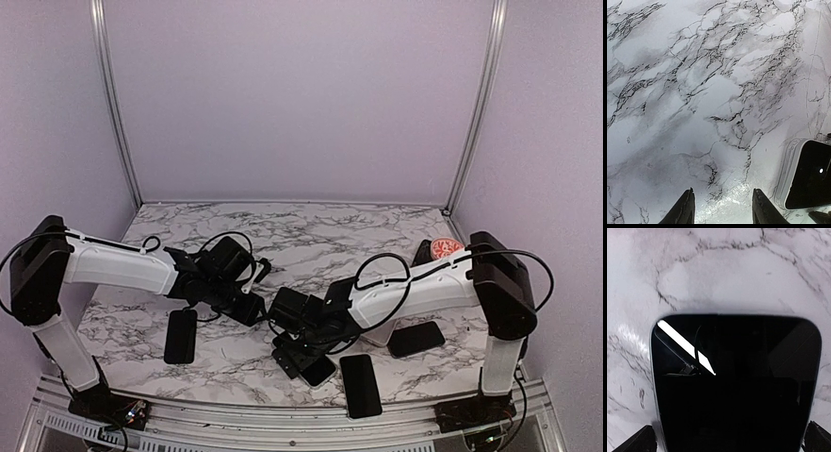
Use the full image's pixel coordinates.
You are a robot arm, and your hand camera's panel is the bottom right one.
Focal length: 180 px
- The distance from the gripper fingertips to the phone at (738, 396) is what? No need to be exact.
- 1 inch
